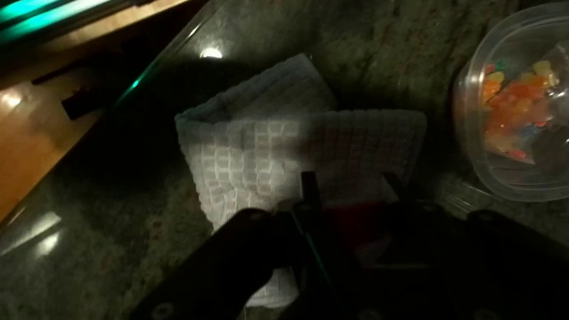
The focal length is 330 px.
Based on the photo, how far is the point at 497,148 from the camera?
0.355 m

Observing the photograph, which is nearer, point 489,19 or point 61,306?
point 489,19

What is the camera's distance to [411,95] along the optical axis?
0.362m

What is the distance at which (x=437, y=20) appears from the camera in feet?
1.137

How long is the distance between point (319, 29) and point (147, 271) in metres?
0.341

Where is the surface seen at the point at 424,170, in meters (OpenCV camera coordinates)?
(0.162, 0.010, 0.382)

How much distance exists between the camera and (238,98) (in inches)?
12.78

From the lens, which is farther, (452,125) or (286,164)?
(452,125)

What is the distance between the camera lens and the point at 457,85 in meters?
0.343

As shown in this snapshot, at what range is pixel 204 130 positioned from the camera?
1.032ft

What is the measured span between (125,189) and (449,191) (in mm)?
377

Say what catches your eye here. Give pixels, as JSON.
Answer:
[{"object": "clear plastic container", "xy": [468, 111]}]

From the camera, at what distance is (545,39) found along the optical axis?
0.322 metres

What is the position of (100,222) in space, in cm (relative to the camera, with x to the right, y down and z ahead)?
(-21.4, 7.1, 37.5)

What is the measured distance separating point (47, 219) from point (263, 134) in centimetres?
27.3

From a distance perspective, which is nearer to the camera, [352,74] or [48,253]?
[352,74]

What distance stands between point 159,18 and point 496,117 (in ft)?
1.211

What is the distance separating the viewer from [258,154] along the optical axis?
0.315 m
